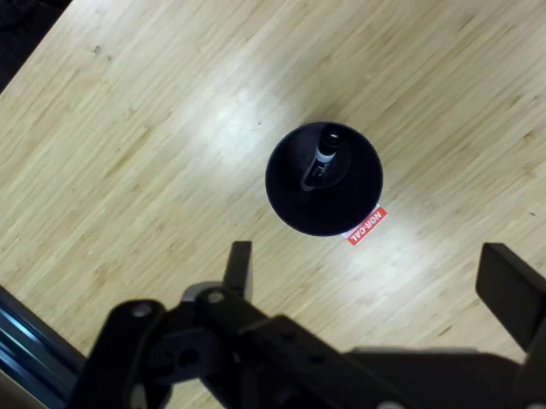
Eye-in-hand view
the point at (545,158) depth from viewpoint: 41.3 centimeters
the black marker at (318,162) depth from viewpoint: 34.9 centimeters
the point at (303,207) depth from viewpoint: 36.8 centimeters
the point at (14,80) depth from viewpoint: 43.0 centimeters
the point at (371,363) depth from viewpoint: 9.0 centimeters
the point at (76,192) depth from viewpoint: 45.6 centimeters
